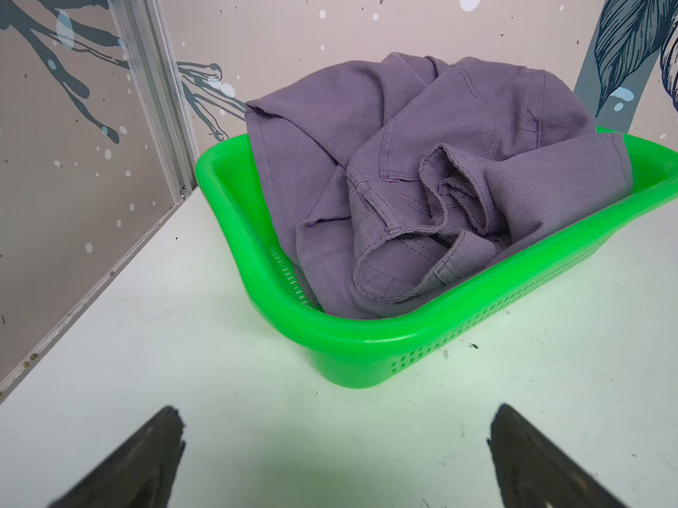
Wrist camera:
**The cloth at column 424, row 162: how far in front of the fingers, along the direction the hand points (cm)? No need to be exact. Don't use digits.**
twenty-six centimetres

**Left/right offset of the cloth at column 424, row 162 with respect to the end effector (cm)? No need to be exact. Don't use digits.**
right ten centimetres

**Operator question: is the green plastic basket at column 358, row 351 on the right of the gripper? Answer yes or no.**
yes

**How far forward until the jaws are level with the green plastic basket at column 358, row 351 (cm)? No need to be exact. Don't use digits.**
three centimetres

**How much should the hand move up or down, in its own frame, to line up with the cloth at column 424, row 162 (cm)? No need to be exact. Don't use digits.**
up one centimetre

